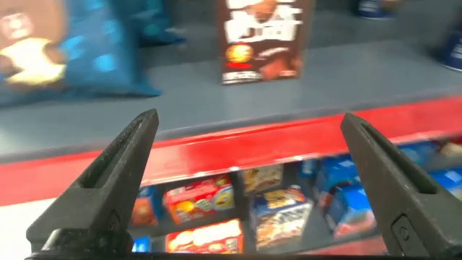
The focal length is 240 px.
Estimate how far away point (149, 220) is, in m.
0.597
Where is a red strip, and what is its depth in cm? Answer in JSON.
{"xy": [247, 147], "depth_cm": 25.4}
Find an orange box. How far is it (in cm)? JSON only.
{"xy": [215, 238], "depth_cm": 48.1}
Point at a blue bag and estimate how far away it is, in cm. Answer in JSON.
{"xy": [69, 61], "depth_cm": 24.1}
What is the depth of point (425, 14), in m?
0.421
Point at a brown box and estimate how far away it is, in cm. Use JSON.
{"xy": [263, 25], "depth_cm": 24.4}
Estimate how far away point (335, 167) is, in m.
0.560
